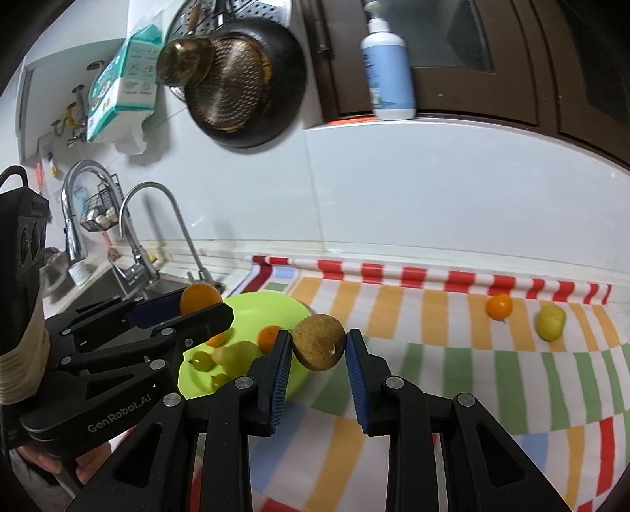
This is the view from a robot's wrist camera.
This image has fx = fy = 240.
Tell me how far into the scene the surface at (317, 212) sits, measured from the camera. I need it in inches. Round it. Leave out the unit.

15

From the surface at (282, 307), how far is the surface at (274, 367)? I need it in inches. Round it. Leave out the unit.

11

The surface at (500, 194) is how far from the camera? I need it in inches. Round it. Leave out the unit.

10

I'd like the distance from the camera to the surface at (282, 307). I need it in inches. Round it. Leave out the unit.

14

Tell me the distance between the camera and the surface at (333, 472). I need it in inches. Round it. Leave out the unit.

6

please estimate depth for the surface at (514, 297)
I need it in inches. Round it. Leave out the unit.

11

If I'm looking through this camera, how far away is the surface at (274, 367)? I need it in inches. Round it. Leave out the unit.

3

